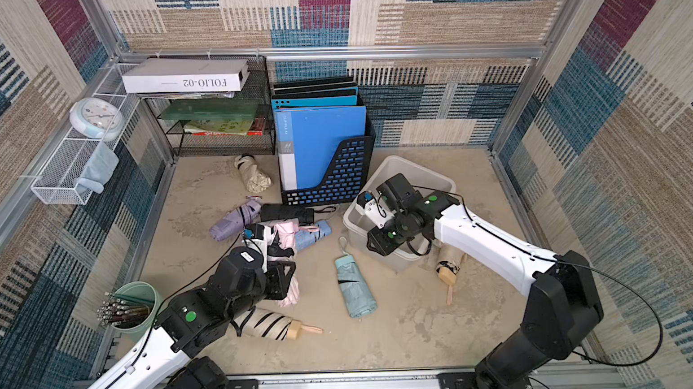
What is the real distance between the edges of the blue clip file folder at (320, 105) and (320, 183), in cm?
22.8
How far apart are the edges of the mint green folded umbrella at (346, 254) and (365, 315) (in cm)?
16.7
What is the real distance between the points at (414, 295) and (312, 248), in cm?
30.1
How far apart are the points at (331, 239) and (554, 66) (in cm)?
80.2
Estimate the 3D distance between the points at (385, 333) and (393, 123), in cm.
68.6
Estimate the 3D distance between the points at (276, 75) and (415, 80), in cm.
43.3
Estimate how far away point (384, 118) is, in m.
1.176
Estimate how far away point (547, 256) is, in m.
0.479
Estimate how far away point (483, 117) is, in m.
1.176
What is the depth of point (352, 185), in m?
1.027
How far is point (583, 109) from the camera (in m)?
0.854
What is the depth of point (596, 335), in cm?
84.1
